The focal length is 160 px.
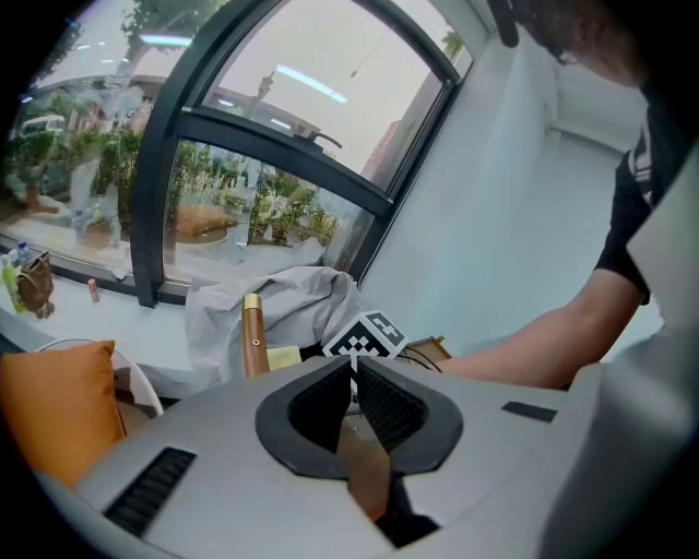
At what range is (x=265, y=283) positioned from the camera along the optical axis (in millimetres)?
596

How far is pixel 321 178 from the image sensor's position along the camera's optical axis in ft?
1.74

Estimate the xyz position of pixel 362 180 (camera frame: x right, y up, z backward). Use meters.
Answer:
(0.042, 0.378, -0.590)

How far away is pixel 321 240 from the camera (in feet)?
3.09

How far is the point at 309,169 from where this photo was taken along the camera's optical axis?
19.46 inches

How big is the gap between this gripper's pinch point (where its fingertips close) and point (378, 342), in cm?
6.8

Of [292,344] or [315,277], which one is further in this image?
[315,277]

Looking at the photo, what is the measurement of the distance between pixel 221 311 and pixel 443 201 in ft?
3.07

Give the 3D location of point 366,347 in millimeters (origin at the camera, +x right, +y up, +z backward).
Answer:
(17, -78, -173)

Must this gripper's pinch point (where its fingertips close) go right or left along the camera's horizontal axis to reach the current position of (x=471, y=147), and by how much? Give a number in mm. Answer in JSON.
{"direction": "right", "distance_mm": 461}

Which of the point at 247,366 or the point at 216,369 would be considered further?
the point at 216,369

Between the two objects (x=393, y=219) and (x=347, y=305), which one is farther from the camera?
(x=393, y=219)

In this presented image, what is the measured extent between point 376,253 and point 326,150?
1.589 feet

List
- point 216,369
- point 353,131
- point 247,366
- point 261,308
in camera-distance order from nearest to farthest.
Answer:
point 247,366, point 261,308, point 216,369, point 353,131

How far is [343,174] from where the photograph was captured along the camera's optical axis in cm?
54.4

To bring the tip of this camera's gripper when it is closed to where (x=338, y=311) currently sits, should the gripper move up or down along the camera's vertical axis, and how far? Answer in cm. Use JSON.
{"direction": "down", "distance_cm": 6.9}

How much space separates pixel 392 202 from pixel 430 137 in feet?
1.18

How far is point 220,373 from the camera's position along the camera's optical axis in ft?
1.26

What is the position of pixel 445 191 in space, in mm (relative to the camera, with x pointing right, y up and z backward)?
(369, 339, -558)

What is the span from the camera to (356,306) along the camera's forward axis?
2.000 feet

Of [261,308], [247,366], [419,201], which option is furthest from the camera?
[419,201]

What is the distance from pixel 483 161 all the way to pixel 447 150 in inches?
6.37

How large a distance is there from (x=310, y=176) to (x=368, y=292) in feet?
1.81

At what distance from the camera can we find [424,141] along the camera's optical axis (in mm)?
577

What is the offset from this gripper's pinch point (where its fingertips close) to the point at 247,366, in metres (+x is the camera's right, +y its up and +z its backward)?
(-0.118, -0.041, -0.036)

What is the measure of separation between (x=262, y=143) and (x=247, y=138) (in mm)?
50

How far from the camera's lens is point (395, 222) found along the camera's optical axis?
71.1 centimetres
